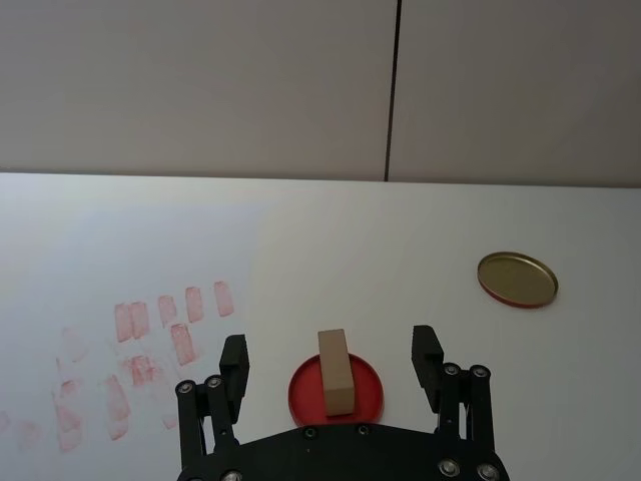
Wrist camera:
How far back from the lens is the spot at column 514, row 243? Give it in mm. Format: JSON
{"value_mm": 387}
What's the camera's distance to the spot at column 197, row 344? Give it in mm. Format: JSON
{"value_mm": 312}
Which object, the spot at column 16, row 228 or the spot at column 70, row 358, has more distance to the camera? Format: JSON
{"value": "spot at column 16, row 228"}
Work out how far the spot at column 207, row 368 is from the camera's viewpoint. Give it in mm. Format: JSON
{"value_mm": 295}
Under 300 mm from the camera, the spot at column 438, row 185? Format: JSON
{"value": false}
